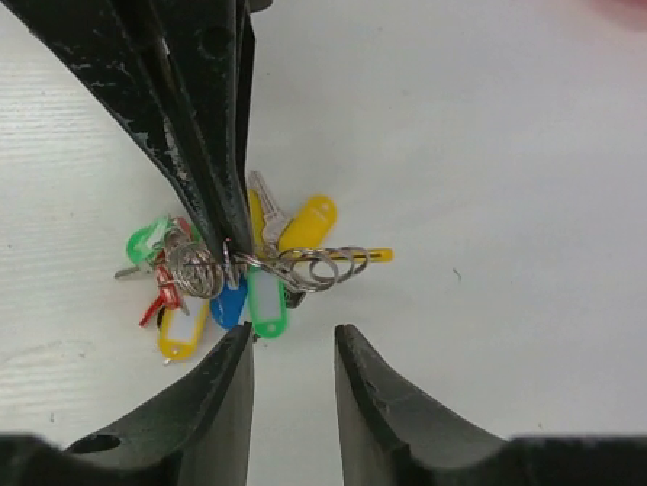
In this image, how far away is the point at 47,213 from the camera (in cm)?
31.5

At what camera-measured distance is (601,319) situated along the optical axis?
16.13 inches

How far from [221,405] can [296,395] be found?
0.269 meters

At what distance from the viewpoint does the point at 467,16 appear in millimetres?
386

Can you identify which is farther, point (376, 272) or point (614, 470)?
point (376, 272)

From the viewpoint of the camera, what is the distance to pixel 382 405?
0.297 feet

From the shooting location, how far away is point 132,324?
0.325m

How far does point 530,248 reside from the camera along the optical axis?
39.5 centimetres

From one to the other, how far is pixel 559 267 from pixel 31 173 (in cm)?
34.5

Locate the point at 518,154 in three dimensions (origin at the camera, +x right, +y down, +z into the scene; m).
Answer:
(0.133, -0.060, 0.394)

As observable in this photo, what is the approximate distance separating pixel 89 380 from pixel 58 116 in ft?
0.498

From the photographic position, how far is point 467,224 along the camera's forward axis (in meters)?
0.383

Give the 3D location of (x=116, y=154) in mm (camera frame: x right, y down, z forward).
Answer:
(-120, -51, 326)

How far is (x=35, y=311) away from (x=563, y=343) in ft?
1.133

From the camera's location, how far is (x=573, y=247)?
40.4 centimetres

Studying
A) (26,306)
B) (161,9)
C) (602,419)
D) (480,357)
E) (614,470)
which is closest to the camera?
(614,470)

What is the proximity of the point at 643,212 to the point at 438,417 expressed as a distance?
0.400 m

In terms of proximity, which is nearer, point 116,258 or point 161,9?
point 161,9

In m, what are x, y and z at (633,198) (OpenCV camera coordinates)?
(0.224, -0.032, 0.418)

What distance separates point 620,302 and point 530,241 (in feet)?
0.284

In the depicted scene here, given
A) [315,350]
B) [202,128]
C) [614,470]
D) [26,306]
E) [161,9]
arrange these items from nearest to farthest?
[614,470], [161,9], [202,128], [26,306], [315,350]

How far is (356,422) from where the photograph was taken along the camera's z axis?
9.8 centimetres
